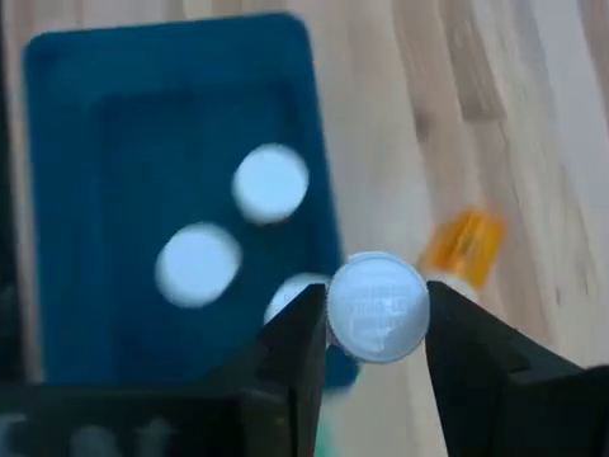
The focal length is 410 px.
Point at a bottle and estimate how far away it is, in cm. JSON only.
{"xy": [377, 306], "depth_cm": 9.3}
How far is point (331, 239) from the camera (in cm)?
29.4
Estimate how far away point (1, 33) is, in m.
0.33
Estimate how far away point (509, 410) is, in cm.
6.0
